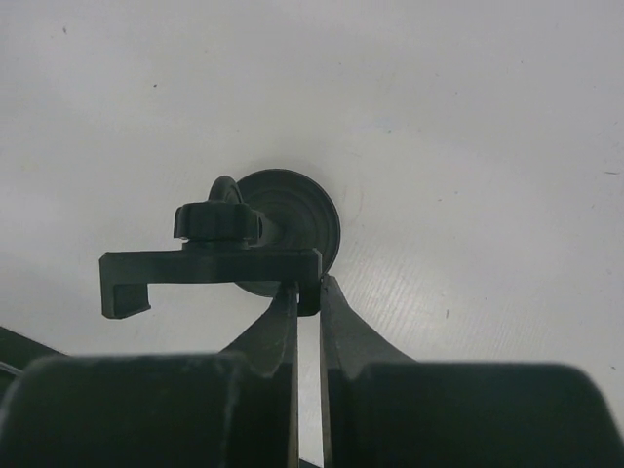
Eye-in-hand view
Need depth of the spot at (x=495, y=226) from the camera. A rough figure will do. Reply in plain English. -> Seen from the camera, the spot at (x=495, y=226) lies at a depth of 34 cm.
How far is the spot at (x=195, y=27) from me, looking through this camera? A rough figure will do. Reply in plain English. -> Measured from the camera, the spot at (x=195, y=27) is 36 cm away.
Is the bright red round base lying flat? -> The round base is black or very dark, not red, and it appears to rest flat on the white surface.
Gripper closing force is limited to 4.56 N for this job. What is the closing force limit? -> The closing force limit is 4.56 N.
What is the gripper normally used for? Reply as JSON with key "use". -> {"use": "grasping and holding objects"}
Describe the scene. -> A dark stand with a round base and a bracket-like top is on a pale, mostly bare surface with small specks and marks. The dark fingers of a gripper reach in from the bottom edge, with their tips near the end of the bracket.
